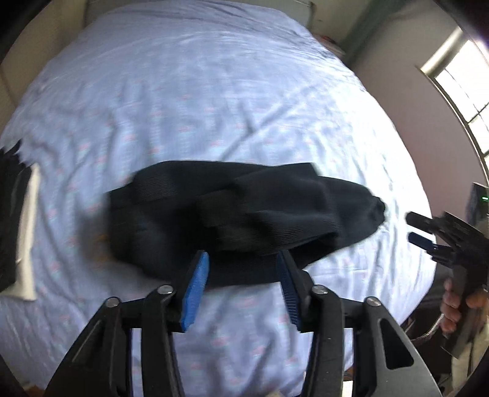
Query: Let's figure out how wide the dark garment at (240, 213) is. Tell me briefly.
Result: Edge to edge, the dark garment at (240, 213) spans 16.5 cm.
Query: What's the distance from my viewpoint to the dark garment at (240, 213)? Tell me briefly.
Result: The camera is separated from the dark garment at (240, 213) by 21.6 cm.
